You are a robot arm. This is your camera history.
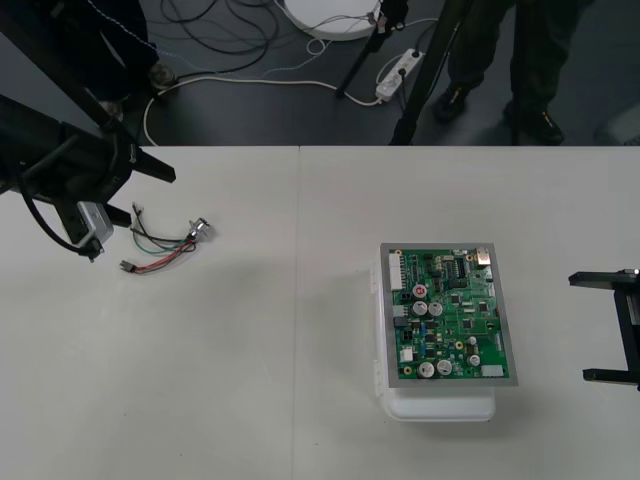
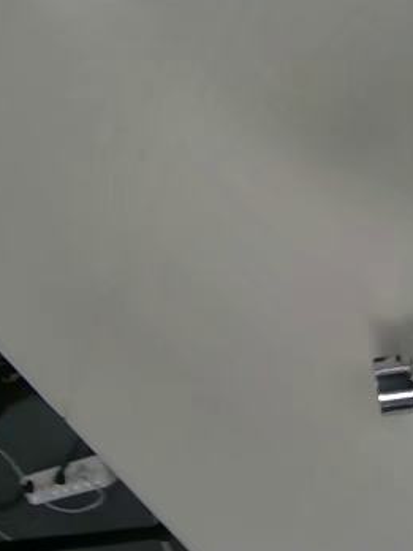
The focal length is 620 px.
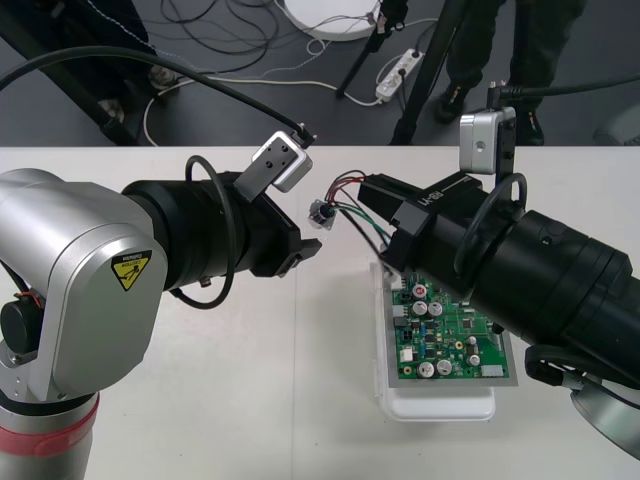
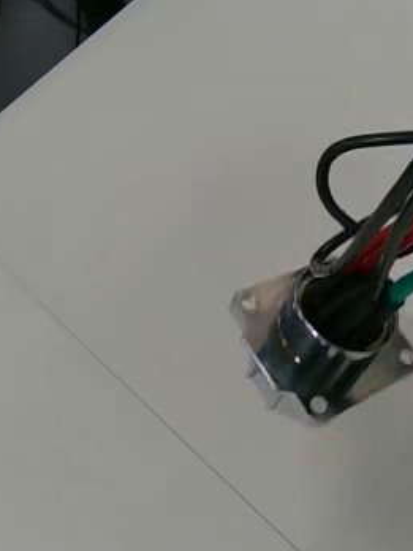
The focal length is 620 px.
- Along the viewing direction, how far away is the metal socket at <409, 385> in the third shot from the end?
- 10.5 inches.
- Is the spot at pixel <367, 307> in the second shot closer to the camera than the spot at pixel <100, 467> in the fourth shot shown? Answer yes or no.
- Yes.
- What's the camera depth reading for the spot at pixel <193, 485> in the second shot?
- 14.7 inches.
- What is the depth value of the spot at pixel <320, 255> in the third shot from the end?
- 12.1 inches.
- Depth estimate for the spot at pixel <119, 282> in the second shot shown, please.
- 15.4 inches.
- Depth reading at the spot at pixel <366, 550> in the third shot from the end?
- 12.2 inches.
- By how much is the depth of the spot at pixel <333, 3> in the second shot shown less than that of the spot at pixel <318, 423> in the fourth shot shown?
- 1.8 inches.
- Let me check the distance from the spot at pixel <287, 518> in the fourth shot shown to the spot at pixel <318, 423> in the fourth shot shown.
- 2.0 inches.
